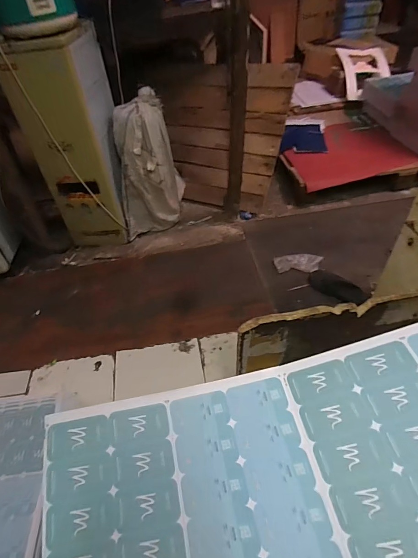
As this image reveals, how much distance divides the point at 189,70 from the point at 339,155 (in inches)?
39.92

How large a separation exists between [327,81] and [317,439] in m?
2.680

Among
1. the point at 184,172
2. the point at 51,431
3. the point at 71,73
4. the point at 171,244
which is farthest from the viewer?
the point at 184,172

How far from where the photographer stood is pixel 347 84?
7.735 feet

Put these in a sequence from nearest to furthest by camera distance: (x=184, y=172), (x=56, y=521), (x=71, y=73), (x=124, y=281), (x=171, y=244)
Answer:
(x=56, y=521)
(x=71, y=73)
(x=124, y=281)
(x=171, y=244)
(x=184, y=172)

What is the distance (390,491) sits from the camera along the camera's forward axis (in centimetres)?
42.6

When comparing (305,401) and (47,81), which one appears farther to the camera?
(47,81)

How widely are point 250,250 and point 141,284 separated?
52.8 centimetres

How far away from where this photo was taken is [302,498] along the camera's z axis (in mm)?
446

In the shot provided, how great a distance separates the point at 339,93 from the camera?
7.924 ft

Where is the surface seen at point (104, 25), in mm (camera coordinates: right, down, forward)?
(-451, -1093, 1442)

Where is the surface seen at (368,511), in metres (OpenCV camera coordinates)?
(0.203, 0.297, 0.421)

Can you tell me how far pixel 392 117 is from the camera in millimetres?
2140

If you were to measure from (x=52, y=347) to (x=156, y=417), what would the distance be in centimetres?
85.6

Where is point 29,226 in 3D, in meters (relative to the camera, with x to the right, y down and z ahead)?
(-0.809, -0.236, 1.464)

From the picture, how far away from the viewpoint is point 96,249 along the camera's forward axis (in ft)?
5.384

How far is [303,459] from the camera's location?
1.552ft

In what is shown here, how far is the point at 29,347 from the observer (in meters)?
1.215

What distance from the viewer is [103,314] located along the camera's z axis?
1300 millimetres

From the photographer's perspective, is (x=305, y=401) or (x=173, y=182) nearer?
(x=305, y=401)

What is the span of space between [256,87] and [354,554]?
1616 mm

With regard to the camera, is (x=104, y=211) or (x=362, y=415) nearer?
(x=362, y=415)

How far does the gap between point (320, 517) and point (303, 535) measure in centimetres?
3.0
